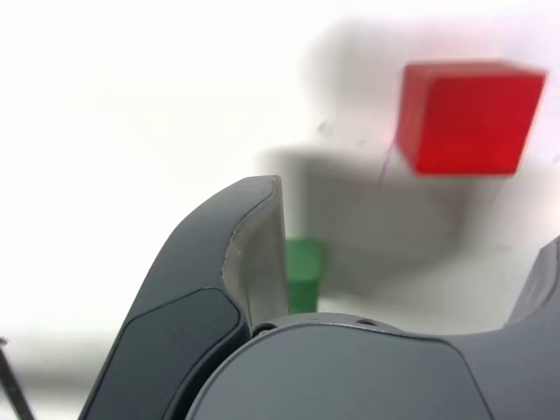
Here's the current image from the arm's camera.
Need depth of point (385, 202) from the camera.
193 millimetres
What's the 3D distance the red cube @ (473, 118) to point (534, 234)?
106 millimetres
